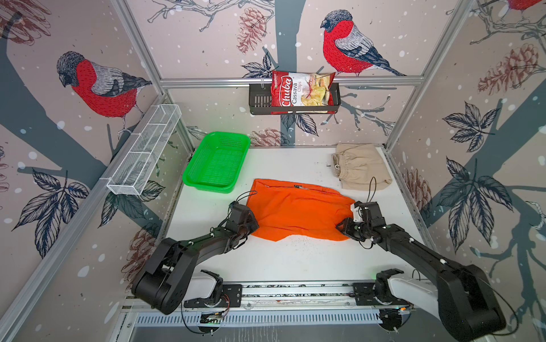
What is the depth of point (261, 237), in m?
0.881
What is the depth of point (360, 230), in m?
0.747
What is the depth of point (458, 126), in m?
0.768
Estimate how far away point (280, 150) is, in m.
1.260
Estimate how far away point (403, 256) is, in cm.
56.1
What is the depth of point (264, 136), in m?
1.229
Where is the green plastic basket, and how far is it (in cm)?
(217, 165), 115.0 cm
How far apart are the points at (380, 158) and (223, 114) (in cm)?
89.7
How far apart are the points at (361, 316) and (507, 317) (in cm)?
42.8
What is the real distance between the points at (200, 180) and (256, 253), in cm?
48.7
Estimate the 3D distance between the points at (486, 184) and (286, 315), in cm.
79.4
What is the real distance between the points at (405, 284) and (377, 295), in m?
0.179
